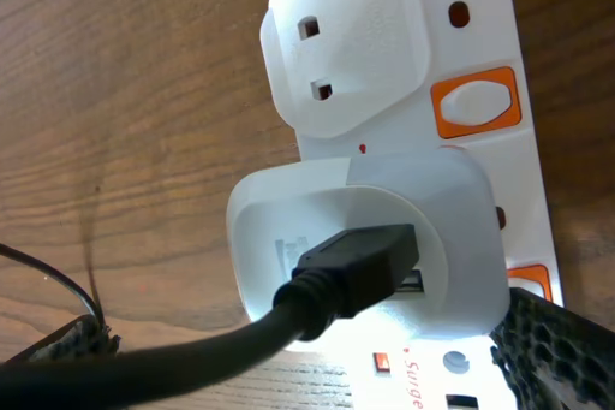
Which way should I jog the tool to line it up with the rounded white adapter at pixel (467, 242), left or right?
Answer:
right
Give the up/down error between the gripper's forward axis and the rounded white adapter at pixel (467, 242), measured in the wrist camera view. No need to be exact. Write numbers in words.
Answer:
twenty-eight millimetres up
